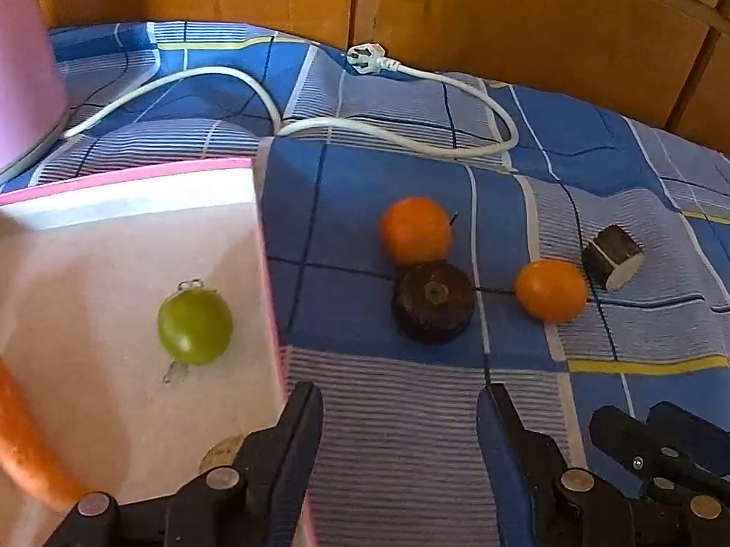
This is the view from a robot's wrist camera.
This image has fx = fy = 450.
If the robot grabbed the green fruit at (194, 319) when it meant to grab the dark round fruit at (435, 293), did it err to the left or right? left
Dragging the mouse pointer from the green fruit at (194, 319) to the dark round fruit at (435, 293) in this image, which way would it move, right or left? right
